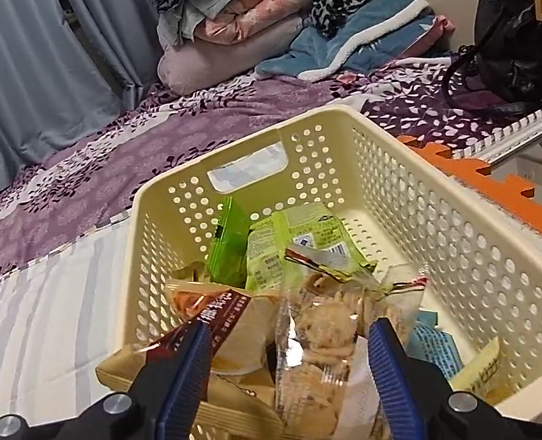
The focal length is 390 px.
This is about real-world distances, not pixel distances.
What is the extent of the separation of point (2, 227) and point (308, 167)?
3.528 ft

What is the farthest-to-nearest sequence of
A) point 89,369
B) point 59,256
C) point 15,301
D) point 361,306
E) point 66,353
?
point 59,256
point 15,301
point 66,353
point 89,369
point 361,306

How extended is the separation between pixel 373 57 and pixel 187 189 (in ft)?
2.922

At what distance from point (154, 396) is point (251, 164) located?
0.893 feet

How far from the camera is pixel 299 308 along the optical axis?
181 millimetres

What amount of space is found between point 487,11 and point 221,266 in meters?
0.807

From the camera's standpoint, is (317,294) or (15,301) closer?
(317,294)

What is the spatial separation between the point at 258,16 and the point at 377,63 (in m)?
0.477

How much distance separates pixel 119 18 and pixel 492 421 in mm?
1699

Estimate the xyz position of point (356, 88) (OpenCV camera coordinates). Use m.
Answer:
(0.213, -0.335, 0.935)

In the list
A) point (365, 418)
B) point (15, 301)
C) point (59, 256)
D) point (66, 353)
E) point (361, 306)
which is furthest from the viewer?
point (59, 256)

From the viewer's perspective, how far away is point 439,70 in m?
0.864

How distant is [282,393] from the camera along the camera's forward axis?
0.154m

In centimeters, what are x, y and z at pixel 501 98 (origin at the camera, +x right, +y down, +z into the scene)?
(47.4, -25.5, 67.7)

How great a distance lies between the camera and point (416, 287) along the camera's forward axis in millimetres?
187

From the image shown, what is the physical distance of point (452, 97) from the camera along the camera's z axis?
74.3 centimetres

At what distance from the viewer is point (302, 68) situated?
1.149 m

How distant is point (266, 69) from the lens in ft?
3.940

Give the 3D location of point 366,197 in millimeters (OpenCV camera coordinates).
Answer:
(86, -20, 341)

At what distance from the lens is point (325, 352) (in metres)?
0.161

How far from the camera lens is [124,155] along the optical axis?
1.081 meters

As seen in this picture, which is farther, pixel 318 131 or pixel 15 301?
pixel 15 301

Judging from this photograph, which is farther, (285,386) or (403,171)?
(403,171)
